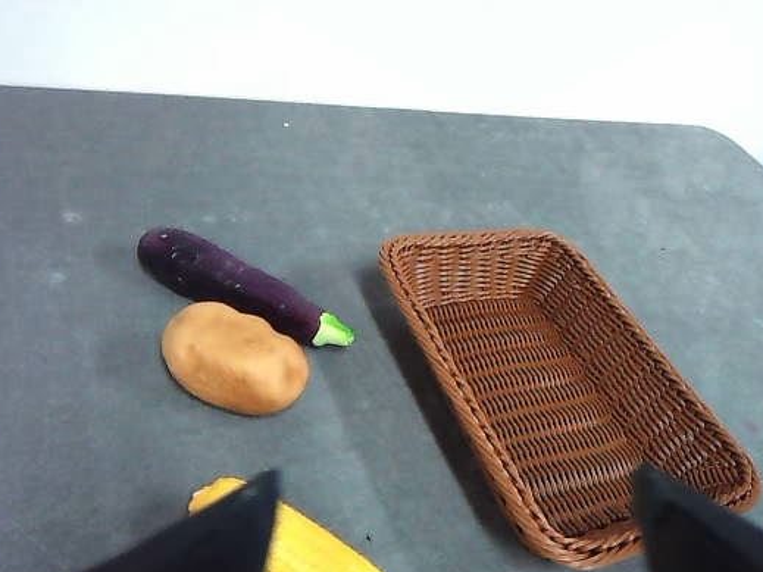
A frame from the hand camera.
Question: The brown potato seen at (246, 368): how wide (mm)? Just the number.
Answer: 61

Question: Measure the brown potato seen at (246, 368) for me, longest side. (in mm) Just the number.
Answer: 92

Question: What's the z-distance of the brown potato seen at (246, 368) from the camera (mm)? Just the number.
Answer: 414

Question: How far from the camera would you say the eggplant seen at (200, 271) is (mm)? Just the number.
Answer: 488

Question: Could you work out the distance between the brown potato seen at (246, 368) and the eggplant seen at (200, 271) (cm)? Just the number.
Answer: 11.6

